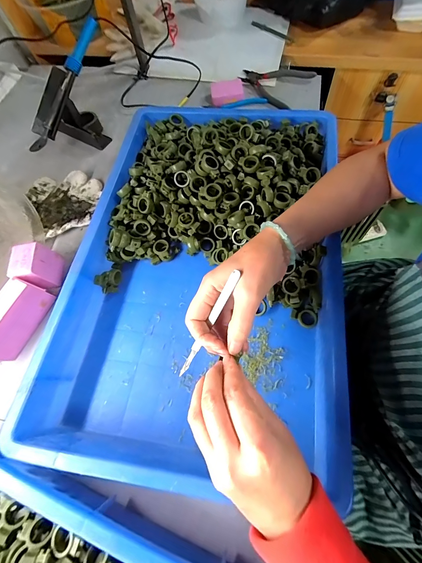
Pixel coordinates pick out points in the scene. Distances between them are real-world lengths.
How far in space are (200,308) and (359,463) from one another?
40.0cm

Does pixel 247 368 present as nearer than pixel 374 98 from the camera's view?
Yes

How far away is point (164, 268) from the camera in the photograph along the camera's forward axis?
17.78 inches

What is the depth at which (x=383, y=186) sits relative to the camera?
1.003 feet

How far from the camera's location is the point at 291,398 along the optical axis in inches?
14.24

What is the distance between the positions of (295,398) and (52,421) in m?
0.313

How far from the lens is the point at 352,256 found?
120.0cm

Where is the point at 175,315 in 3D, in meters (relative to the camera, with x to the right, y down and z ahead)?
(-0.052, 0.048, 0.424)

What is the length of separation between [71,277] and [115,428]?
0.209m

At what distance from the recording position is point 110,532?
0.931ft

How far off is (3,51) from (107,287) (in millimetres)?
885

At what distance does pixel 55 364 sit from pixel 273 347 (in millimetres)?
291

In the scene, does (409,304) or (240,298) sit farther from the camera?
(409,304)

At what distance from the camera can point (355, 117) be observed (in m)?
0.741

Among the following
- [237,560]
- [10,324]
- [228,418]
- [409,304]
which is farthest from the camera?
[10,324]

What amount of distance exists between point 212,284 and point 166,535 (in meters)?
0.294

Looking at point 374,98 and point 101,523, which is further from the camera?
point 374,98

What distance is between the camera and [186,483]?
0.290 meters

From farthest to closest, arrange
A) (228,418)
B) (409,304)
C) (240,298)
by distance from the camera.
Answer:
(409,304)
(240,298)
(228,418)

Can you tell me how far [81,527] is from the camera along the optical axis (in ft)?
0.941

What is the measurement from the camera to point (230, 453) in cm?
20.8

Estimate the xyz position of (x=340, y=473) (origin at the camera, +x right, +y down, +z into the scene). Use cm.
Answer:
(13.0, 18.8, 27.5)

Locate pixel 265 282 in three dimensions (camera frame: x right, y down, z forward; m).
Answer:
(0.054, -0.001, 0.256)
